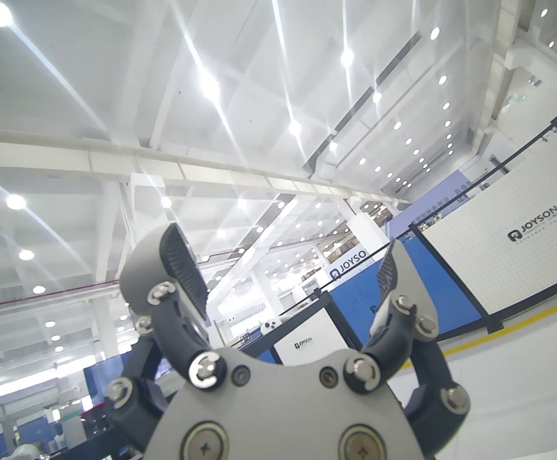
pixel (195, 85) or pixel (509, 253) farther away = Pixel (195, 85)
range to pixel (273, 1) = 4.17 m
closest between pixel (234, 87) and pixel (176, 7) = Pixel (176, 7)
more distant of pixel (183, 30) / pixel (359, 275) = Pixel (183, 30)
